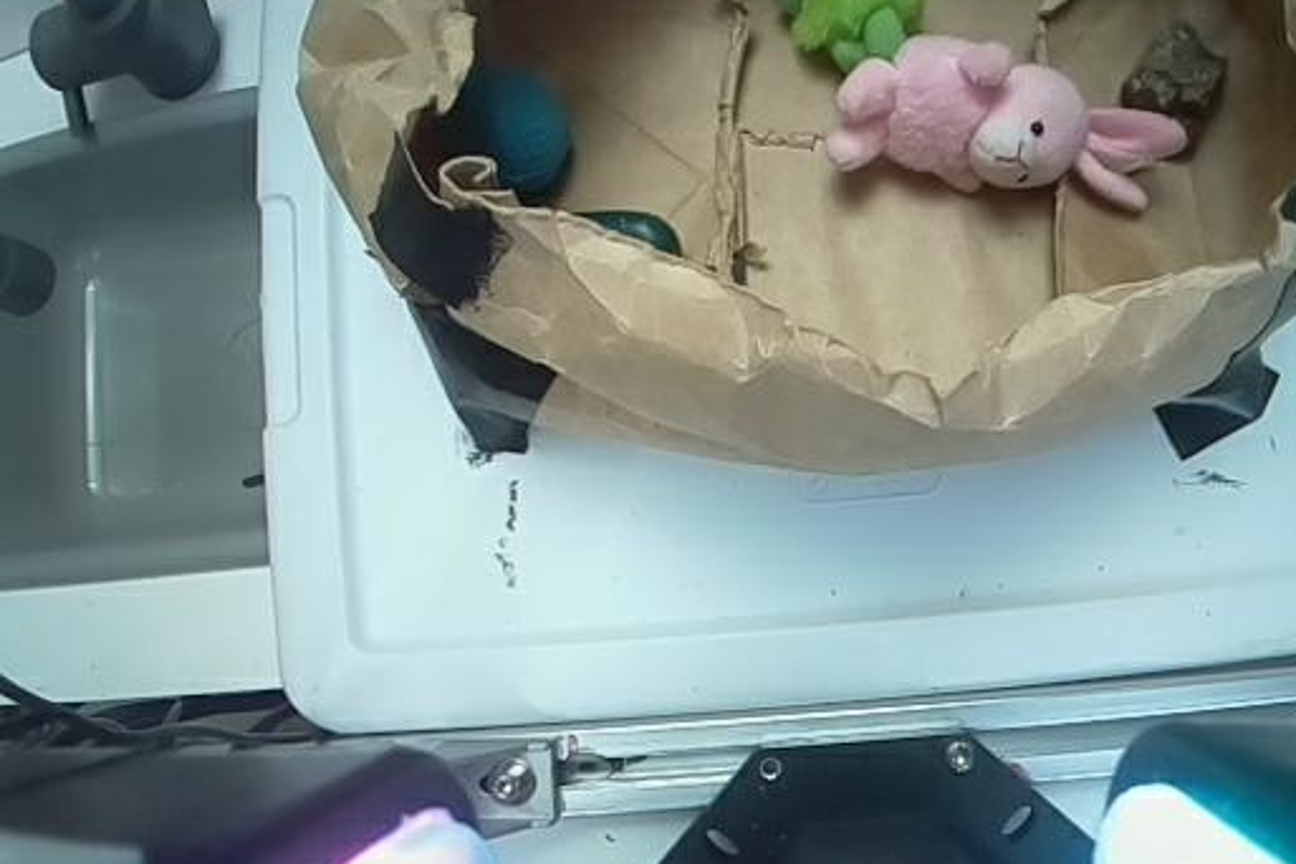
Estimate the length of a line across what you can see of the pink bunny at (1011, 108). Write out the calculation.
True size: about 3.5 cm
Endpoints: (999, 184), (1019, 67)
Size in the image = sqrt((1019 - 999)^2 + (184 - 67)^2) = 119 px
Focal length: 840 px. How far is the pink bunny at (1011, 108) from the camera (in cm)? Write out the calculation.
Distance from the camera = focal length * true size / size in the image = 840 * 3.5 / 119 = 24.7 cm
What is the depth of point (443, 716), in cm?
27.7
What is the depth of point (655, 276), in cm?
15.8
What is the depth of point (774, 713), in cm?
27.3
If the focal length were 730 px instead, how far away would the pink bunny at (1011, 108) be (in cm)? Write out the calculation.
Distance from the camera = focal length * true size / size in the image = 730 * 3.5 / 119 = 21.5 cm
